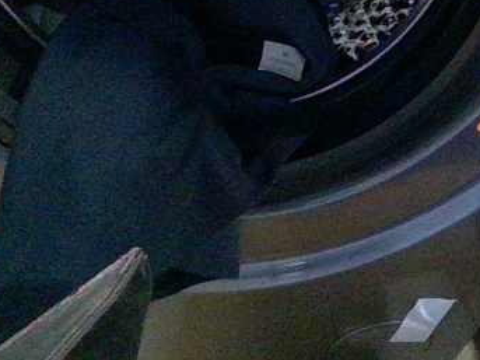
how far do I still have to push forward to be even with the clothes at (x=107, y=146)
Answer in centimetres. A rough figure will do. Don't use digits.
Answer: Twenty-two centimetres
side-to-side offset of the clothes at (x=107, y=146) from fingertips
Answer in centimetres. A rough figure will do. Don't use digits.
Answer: Left: fourteen centimetres
